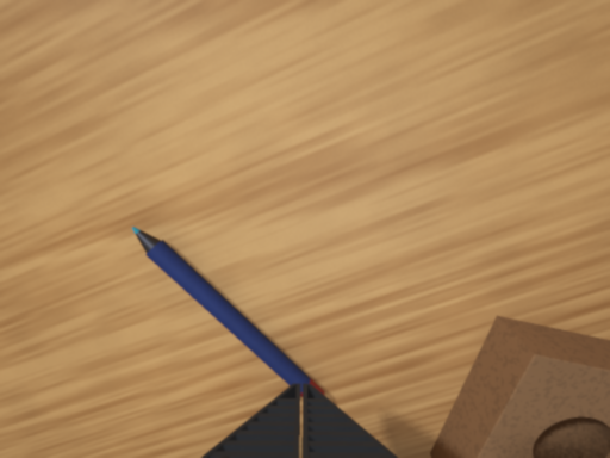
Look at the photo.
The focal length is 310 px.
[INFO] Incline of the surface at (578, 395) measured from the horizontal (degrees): 0
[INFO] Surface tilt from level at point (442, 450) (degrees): 90
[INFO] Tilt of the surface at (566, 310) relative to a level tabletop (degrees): 0
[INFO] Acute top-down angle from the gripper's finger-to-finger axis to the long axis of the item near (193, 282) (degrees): 48
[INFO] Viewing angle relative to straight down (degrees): 18
